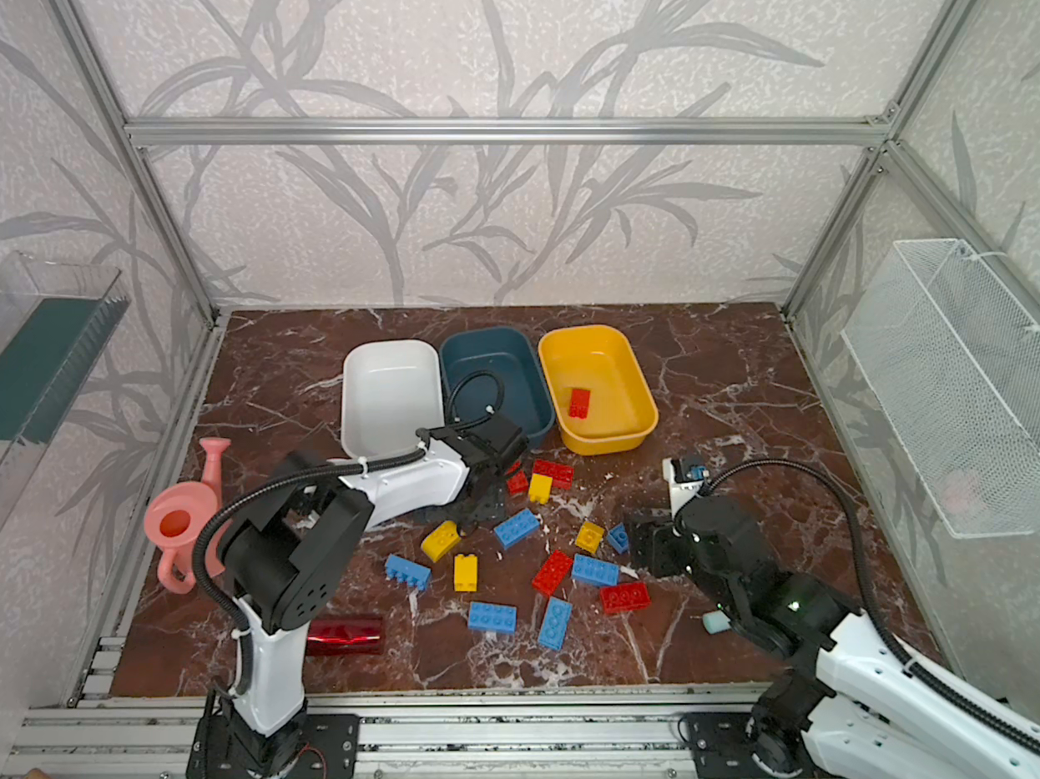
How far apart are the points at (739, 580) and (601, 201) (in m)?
0.702
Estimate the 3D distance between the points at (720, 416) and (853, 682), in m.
0.581
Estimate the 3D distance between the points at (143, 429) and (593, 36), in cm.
95.3
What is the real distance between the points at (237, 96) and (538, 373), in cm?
64.3
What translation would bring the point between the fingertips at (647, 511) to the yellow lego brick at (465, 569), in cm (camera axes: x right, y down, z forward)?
-24.6, 9.2, 4.2
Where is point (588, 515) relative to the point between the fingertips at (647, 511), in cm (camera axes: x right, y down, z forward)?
-5.6, 3.5, 12.3
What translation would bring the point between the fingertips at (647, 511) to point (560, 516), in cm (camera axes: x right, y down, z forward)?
-10.0, 3.7, 12.1
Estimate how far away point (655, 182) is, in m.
1.066
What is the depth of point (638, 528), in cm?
73.4
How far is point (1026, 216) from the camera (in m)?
0.759
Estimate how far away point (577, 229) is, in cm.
113.6
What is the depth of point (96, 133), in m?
0.923
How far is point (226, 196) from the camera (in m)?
1.068
